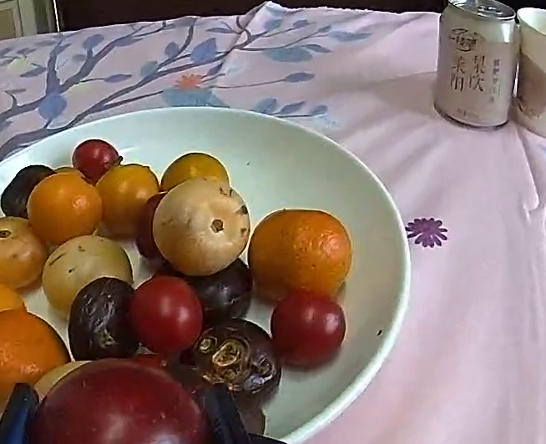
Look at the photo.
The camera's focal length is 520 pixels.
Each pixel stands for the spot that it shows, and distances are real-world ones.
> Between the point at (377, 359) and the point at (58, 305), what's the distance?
Around 5.5 inches.
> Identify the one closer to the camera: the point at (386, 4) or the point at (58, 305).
The point at (58, 305) is nearer.
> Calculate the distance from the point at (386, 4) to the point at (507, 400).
I get 40.2 inches.
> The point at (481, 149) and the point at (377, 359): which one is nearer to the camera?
Pretty sure it's the point at (377, 359).
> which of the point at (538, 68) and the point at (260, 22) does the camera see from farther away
That's the point at (260, 22).
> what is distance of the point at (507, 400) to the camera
Roughly 8.1 inches from the viewpoint.
